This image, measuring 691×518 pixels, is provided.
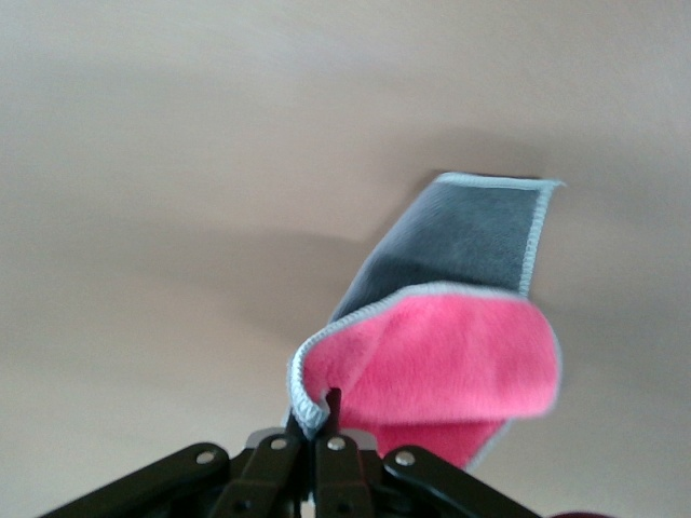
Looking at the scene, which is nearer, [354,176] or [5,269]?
[354,176]

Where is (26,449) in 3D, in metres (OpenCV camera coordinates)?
(-0.315, 0.185, 0.405)

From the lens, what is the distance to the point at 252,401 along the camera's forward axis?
0.332 metres

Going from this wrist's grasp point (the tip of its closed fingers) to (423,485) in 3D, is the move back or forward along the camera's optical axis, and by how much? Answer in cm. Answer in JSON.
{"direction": "back", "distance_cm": 6.5}

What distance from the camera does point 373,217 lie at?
25.3cm

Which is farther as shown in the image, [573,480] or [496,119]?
[573,480]

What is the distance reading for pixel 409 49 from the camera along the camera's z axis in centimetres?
21.3

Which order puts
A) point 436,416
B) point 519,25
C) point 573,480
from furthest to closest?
point 573,480 → point 436,416 → point 519,25

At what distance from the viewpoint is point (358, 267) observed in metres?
0.268

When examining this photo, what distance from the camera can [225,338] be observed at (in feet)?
1.019

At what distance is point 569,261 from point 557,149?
0.218 ft

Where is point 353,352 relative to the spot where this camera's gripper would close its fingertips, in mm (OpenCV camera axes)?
(13, -16, 35)

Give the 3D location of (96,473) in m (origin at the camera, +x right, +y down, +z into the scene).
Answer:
(-0.246, 0.208, 0.404)

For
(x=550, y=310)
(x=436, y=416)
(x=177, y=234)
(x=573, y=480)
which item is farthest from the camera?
(x=573, y=480)

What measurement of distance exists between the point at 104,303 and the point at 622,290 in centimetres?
35.6

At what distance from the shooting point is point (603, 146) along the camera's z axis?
0.216 m

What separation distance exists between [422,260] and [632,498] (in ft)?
0.797

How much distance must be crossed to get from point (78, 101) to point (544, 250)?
29.7 cm

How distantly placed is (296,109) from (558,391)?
24.6cm

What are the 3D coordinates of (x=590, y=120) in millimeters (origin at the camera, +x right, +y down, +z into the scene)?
(124, -72, 212)

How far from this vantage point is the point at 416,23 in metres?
0.208

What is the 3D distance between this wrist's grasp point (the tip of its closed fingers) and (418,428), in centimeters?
8.5

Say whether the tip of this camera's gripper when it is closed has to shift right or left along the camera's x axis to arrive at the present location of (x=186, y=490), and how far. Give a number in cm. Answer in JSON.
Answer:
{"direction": "left", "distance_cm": 2.8}

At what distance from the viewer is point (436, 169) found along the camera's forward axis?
0.772 ft

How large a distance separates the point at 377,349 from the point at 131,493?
0.459ft

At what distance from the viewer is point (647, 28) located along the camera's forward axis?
0.192 metres

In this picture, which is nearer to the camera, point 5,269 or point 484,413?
point 484,413
